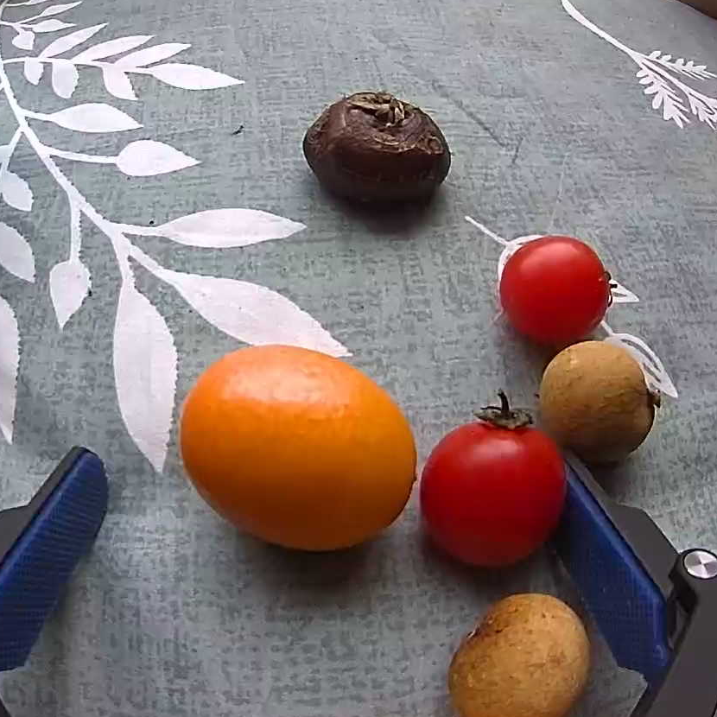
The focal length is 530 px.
To move the oval orange-yellow fruit @ (295, 443) onto the spot of the red cherry tomato @ (491, 490) by the shortest path, which way does it go in the image, left or right?
right
To reach the red cherry tomato @ (491, 490) from the image centre, should the gripper move towards or away from the image's left edge?
away from
